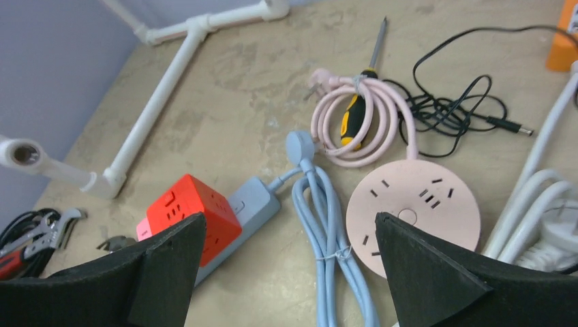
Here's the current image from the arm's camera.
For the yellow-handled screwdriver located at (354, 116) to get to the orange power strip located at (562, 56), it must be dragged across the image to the right.
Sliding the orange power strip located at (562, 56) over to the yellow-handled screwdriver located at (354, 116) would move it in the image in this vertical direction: down.
